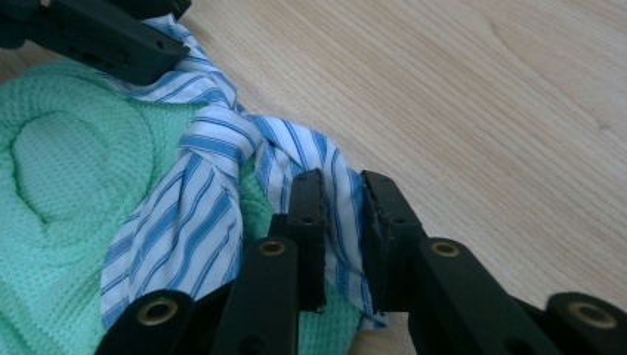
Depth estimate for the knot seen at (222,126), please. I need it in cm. Roughly 9.1 centimeters.
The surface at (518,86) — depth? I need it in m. I'd estimate 0.122 meters.
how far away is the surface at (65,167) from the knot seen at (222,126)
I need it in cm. Roughly 7.1 centimeters.
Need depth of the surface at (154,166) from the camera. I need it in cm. It's 11.3 centimeters away.
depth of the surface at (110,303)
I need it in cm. It's about 8.7 centimeters away.
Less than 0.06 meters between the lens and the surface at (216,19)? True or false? False.
